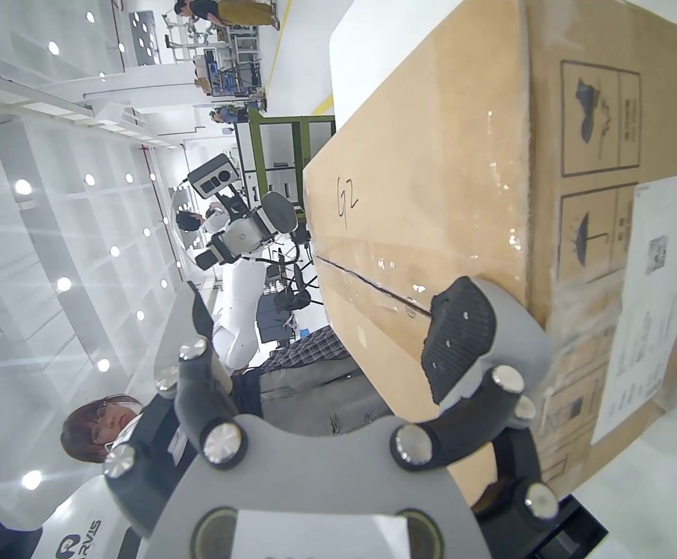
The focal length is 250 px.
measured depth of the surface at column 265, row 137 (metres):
1.672
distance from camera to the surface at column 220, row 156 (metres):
0.359
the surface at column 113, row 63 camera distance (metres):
5.061
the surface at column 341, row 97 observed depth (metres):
0.536
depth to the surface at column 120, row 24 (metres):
4.704
